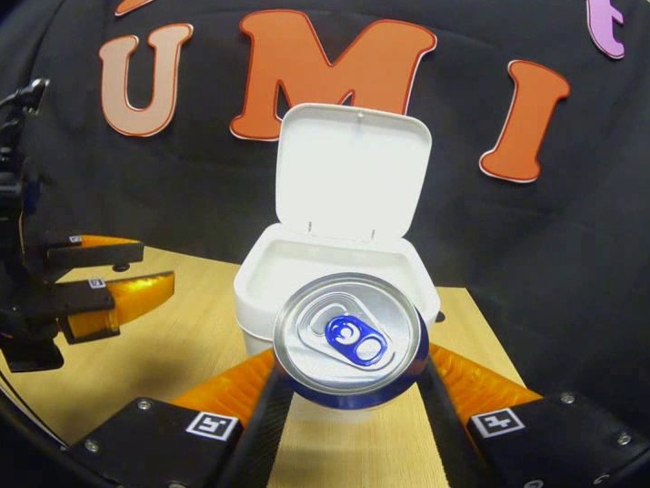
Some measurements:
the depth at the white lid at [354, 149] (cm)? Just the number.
34.0
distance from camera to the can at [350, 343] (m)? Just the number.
0.108
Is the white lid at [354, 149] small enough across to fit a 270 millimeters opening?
yes
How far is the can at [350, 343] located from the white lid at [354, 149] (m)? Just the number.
0.279
